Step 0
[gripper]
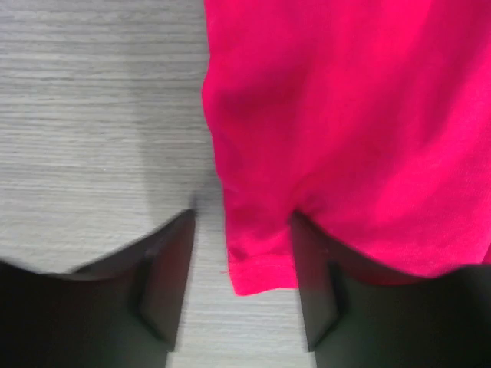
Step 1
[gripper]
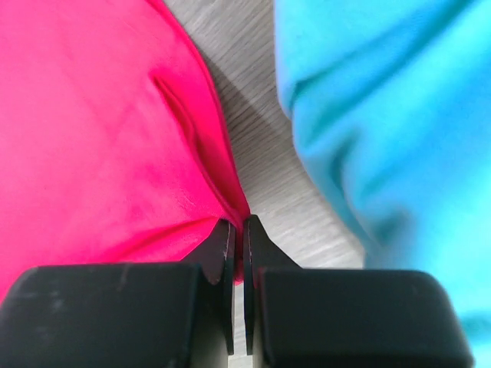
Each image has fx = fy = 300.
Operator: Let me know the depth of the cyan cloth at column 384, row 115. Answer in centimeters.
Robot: Approx. 7.0 cm
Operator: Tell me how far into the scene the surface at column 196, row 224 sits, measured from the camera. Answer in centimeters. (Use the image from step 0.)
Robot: Approx. 15.6 cm
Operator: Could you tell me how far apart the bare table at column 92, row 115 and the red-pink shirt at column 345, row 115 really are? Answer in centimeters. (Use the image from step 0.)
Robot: Approx. 10.9 cm
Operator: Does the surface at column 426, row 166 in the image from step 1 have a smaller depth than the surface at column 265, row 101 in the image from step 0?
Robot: Yes
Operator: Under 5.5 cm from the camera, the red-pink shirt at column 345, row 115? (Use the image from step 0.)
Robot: No
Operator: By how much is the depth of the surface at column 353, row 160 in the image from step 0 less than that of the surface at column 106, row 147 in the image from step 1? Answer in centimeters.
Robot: 7.8 cm
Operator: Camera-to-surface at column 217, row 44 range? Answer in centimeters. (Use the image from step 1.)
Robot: Approx. 17.1 cm
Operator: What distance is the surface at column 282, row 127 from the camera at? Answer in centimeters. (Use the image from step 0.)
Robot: Approx. 12.7 cm
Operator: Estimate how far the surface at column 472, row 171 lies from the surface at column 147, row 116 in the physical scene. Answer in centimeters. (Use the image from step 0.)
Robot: Approx. 14.5 cm
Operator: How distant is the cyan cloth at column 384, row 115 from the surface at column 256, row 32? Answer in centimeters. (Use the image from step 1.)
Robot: Approx. 11.7 cm
